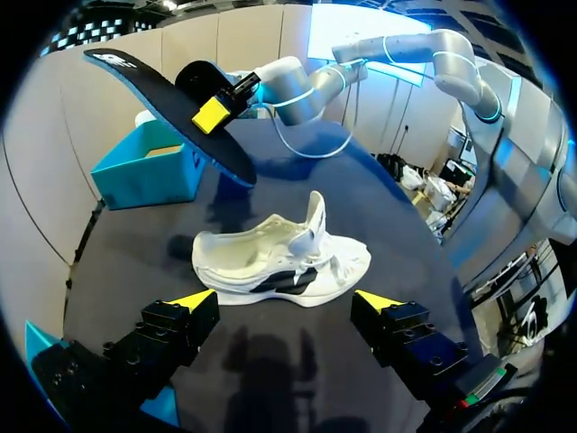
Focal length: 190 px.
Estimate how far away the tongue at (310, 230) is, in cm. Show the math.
Physical size: about 7.3 cm
Opposite edges: (300, 257), (323, 201)
Apparent size = sqrt((323 - 300)^2 + (257 - 201)^2) = 61 px
Depth = focal length * physical size / apparent size = 190 * 7.3 / 61 = 22.7 cm
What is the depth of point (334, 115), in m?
1.940
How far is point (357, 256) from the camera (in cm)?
29.2
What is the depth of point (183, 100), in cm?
13.6
